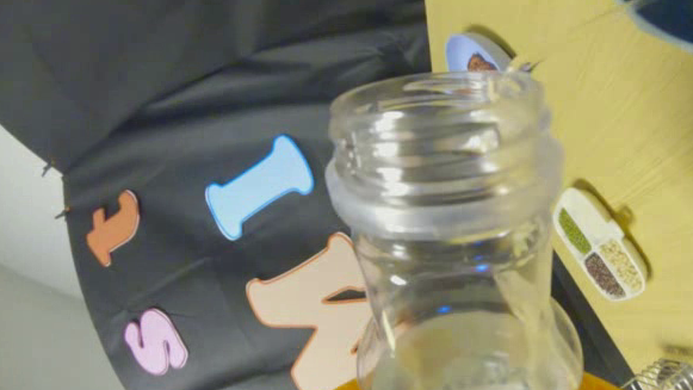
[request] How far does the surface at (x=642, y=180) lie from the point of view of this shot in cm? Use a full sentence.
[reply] The distance from the camera to the surface at (x=642, y=180) comes out to 26.4 cm.
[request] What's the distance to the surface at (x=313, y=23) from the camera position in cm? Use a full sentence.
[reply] The range from the camera to the surface at (x=313, y=23) is 108.4 cm.
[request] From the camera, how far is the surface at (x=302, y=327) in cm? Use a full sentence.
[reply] The distance from the camera to the surface at (x=302, y=327) is 80.8 cm.
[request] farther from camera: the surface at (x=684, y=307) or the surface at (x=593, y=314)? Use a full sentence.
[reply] Given the surface at (x=684, y=307) and the surface at (x=593, y=314), the farther one from the lens is the surface at (x=593, y=314).
